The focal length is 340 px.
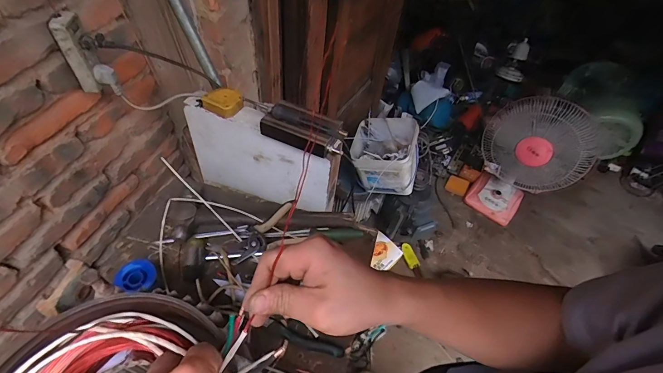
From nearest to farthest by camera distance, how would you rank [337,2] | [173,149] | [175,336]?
[175,336] < [337,2] < [173,149]

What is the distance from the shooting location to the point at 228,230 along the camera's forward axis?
65.2 centimetres

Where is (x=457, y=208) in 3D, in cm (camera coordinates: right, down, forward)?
(61.6, 10.9, 164.8)

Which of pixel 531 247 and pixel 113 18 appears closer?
pixel 113 18

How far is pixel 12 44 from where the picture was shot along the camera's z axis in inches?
21.12

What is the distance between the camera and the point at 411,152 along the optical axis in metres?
1.118

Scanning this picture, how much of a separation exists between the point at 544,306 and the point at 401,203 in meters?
0.984

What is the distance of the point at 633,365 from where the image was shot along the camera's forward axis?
245 millimetres

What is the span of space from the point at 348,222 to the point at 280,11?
0.632m

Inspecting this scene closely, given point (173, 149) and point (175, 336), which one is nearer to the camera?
point (175, 336)

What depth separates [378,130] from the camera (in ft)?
4.209

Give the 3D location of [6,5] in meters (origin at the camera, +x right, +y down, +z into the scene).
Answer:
(-0.499, -0.278, 0.518)

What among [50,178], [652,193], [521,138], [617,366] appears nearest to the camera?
[617,366]

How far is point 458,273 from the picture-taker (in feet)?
4.824

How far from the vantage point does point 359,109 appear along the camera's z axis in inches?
54.46

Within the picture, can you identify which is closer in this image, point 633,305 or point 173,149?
point 633,305

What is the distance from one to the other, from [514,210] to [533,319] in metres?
1.454

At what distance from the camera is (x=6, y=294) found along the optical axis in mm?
651

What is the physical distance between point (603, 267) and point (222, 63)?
1.771m

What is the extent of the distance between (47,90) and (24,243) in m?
0.306

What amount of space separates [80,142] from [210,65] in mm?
317

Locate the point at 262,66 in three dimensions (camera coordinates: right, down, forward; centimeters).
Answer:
(-19.7, -34.2, 96.0)

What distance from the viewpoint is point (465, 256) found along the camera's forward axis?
60.20 inches
